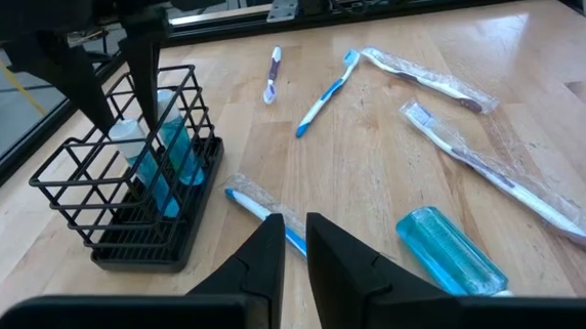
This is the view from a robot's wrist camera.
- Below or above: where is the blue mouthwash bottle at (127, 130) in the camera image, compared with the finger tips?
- The blue mouthwash bottle at (127, 130) appears above the finger tips in the camera image.
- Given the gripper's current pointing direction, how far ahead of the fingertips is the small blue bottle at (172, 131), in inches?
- The small blue bottle at (172, 131) is 6.3 inches ahead.
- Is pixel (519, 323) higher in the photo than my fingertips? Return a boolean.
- False.
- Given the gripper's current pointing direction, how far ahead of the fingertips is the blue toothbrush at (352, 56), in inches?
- The blue toothbrush at (352, 56) is 15.2 inches ahead.
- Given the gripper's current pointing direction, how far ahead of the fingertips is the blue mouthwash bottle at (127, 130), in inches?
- The blue mouthwash bottle at (127, 130) is 5.1 inches ahead.
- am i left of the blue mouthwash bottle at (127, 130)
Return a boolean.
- False
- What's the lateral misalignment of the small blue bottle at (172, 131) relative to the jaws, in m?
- 0.081 metres to the left or so.
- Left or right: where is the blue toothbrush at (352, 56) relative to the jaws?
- Easy: right.
